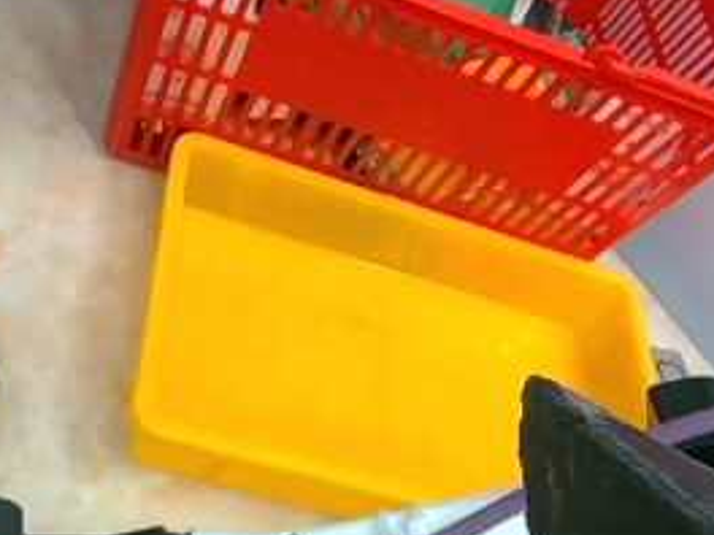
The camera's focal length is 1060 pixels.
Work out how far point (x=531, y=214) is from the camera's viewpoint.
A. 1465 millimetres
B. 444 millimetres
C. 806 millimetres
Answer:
C
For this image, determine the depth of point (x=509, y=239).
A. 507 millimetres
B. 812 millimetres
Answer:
B
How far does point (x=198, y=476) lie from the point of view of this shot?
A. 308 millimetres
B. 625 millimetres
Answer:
B
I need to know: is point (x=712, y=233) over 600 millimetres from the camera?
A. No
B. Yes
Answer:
B
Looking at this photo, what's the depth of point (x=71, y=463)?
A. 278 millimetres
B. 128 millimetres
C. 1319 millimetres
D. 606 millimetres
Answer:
D
